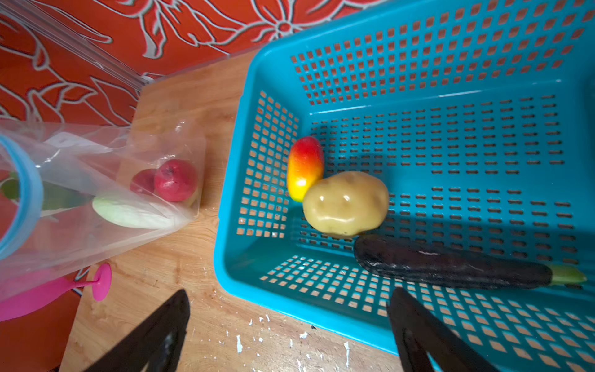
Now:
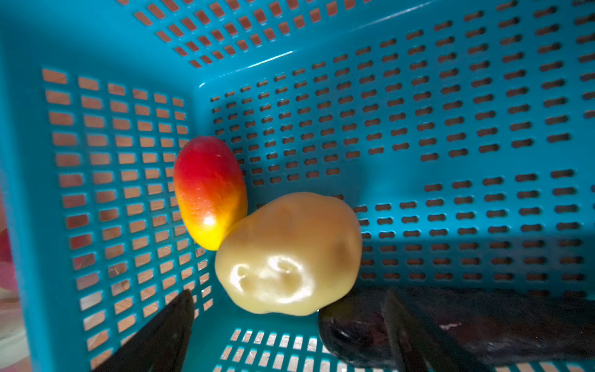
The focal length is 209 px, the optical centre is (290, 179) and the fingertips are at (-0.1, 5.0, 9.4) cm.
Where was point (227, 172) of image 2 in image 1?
[319, 156]
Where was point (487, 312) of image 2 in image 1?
[457, 253]
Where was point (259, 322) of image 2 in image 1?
[310, 254]
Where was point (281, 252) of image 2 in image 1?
[346, 191]
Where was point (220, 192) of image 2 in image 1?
[314, 163]
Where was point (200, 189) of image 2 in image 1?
[305, 158]
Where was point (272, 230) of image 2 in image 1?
[343, 181]
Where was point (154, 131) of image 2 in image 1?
[284, 130]
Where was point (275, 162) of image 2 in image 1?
[343, 161]
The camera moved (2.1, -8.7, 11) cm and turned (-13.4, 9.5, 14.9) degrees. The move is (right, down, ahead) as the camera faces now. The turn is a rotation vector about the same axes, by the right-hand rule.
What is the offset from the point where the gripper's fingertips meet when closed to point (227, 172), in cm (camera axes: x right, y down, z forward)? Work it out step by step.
In image 1: (319, 156)
Lens distortion: small
Corrected for the turn = (319, 156) rotated by (13.4, -9.5, -14.9) degrees = (271, 102)
Shift in y = 102 - 172 = -70 px
Pixels from centre = 102 - 179 = -77 px
Depth = (focal length * move down - pixels from centre * move ahead) / shift = (209 * (-8.7) - (-77) * 11) / (-70) = (-1818.3 - (-847)) / (-70) = -971.3 / (-70) = 13.9 cm
Right of the camera = (x - centre x) * depth / focal length = (227 - 290) * 13.9 / 209 = -4.2 cm
Down from the camera = (y - centre y) * depth / focal length = (172 - 179) * 13.9 / 209 = -0.5 cm
From the fingertips = (right, down, depth) - fingertips = (-4.2, -0.5, 13.9) - (-0.1, 5.0, 9.4) = (-4.1, -5.5, 4.5) cm
Between the fingers? no
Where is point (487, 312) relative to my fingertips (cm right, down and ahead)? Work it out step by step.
In image 1: (457, 253)
Lens distortion: small
Corrected for the turn = (457, 253) rotated by (13.4, -9.5, -14.9) degrees = (408, 162)
Shift in y = 162 - 312 = -150 px
Pixels from centre = 162 - 179 = -17 px
Depth = (focal length * move down - pixels from centre * move ahead) / shift = (209 * (-8.7) - (-17) * 11) / (-150) = (-1818.3 - (-187)) / (-150) = -1631.3 / (-150) = 10.9 cm
Right of the camera ≈ 10.4 cm
Down from the camera ≈ 6.6 cm
From the fingertips = (right, down, depth) - fingertips = (10.4, 6.6, 10.9) - (-0.1, 5.0, 9.4) = (10.5, 1.6, 1.5) cm
Between the fingers? no
